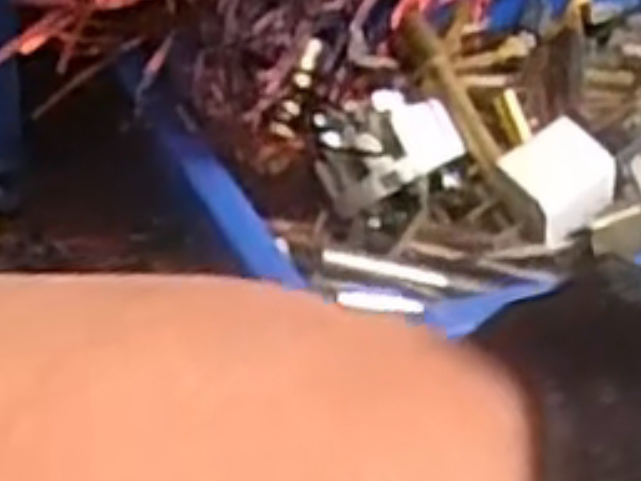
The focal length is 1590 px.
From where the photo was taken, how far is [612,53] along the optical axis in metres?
0.627

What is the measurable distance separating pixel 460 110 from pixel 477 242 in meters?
0.066

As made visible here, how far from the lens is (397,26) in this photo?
60.5cm

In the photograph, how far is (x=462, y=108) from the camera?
56.6 cm

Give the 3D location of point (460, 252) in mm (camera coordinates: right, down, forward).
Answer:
(46, 4, 519)

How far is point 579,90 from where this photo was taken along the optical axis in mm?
581

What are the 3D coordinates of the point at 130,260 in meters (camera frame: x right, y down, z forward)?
(-0.073, 0.008, 0.632)

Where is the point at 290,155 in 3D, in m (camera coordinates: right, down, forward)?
(-0.010, -0.029, 0.553)

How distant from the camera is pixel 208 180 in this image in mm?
547

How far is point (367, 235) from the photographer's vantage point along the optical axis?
0.556 m

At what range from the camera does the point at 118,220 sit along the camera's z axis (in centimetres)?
65.2

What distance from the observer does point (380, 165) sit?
534 mm

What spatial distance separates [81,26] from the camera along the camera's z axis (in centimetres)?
55.6

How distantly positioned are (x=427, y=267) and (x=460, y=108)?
0.079m
